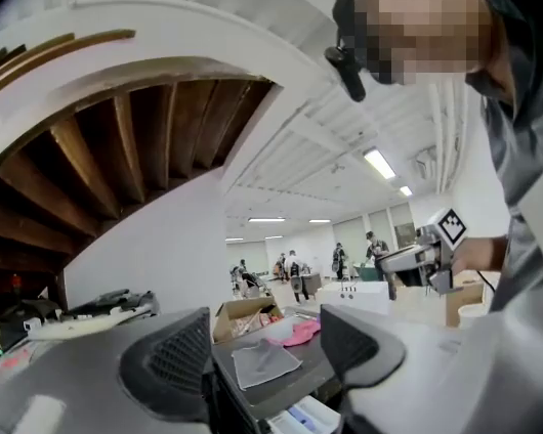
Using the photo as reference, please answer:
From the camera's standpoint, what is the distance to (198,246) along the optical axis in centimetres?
149.9

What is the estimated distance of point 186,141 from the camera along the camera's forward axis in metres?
1.088

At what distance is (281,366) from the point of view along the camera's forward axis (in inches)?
16.50

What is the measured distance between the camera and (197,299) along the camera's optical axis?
1318mm

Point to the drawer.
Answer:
(305,424)

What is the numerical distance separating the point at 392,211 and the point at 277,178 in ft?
14.964

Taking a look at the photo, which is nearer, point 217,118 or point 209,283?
point 217,118

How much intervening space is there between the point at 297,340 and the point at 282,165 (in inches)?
87.78

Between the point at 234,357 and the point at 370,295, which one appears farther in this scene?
the point at 370,295

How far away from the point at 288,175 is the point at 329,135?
1.088 meters

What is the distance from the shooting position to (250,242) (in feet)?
17.490

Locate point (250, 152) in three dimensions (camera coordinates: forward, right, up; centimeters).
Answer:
(158.3, -21.6, 69.4)

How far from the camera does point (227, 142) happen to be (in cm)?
161.8

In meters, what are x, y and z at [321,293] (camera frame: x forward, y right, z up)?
(3.358, 1.216, -1.810)

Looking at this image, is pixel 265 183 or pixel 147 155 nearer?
pixel 147 155

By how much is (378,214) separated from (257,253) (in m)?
4.504

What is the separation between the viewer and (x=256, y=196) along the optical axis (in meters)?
3.263

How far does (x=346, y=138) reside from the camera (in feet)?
6.209
